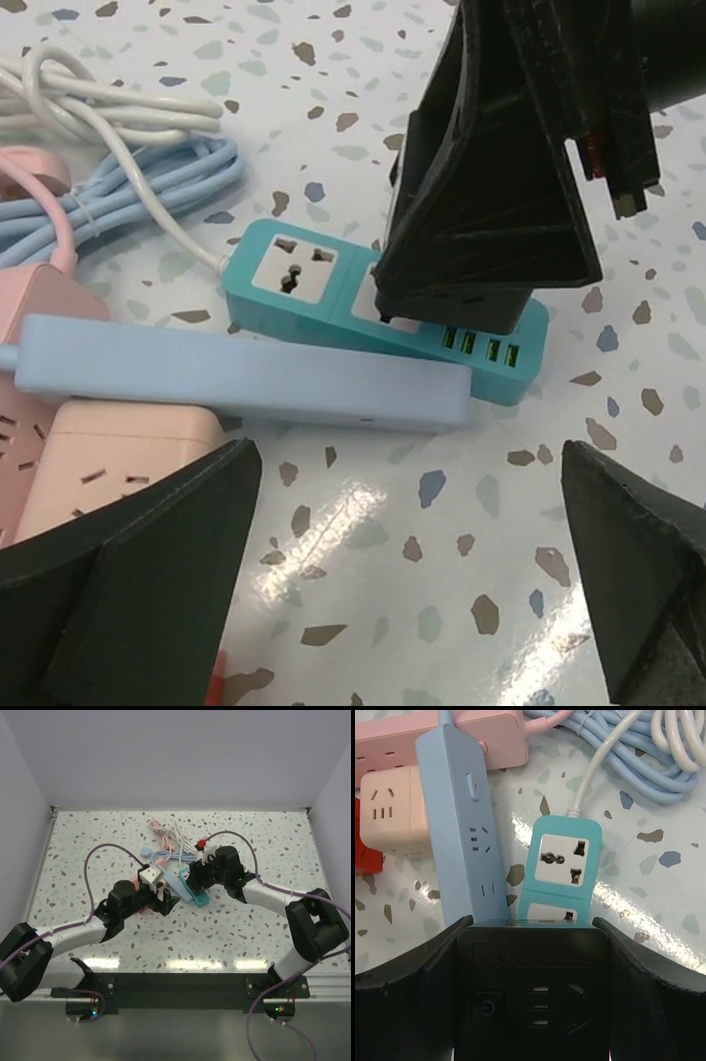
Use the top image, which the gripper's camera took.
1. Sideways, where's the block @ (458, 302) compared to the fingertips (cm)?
Close to 1.6 cm right.
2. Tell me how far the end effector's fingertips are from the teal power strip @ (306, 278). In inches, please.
It measures 6.0 in.
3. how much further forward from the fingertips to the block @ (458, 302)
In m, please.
Still 0.081 m.
